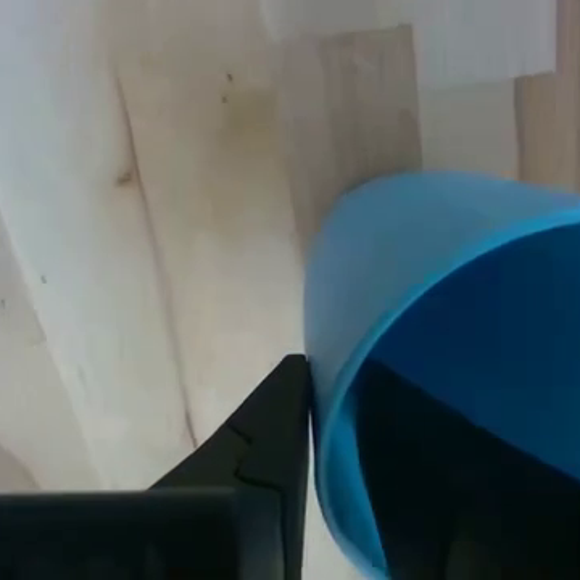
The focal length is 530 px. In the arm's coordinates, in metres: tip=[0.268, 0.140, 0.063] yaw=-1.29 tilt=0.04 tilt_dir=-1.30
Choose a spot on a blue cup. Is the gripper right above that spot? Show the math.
Blue cup: pixel (579, 316)
Where the gripper would land: (343, 377)
Error right in the image: about 0.058 m
Error up in the image: about 0.005 m
Image right, in the arm's axes = (cos(yaw), sin(yaw)) = (cos(-1.29), sin(-1.29)) = (0.277, -0.961)
Image up, in the arm's axes = (-sin(yaw), cos(yaw)) = (0.961, 0.277)
Move = error right * image right + error up * image up = 0.058 * (0.277, -0.961) + 0.005 * (0.961, 0.277) = (0.021, -0.054) m
New position = tip + move = (0.268, 0.140) + (0.021, -0.054) = (0.289, 0.086) m
Length of the move = sqrt(0.021^2 + (-0.054)^2) = 0.058 m
Lined up (within 0.02 m)? 0.058 >= 0.02, so no
